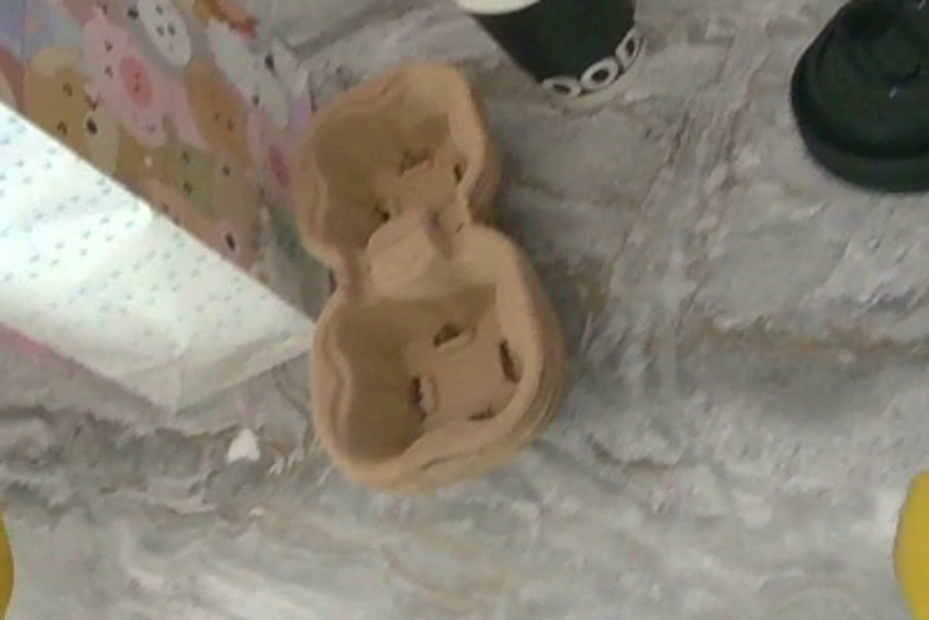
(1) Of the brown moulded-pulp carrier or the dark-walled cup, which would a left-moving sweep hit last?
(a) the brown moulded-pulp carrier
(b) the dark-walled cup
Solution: a
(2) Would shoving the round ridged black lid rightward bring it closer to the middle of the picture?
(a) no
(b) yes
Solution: a
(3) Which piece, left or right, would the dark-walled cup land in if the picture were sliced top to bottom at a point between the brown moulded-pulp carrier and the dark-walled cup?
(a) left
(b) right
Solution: b
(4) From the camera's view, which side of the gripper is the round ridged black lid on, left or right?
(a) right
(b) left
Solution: a
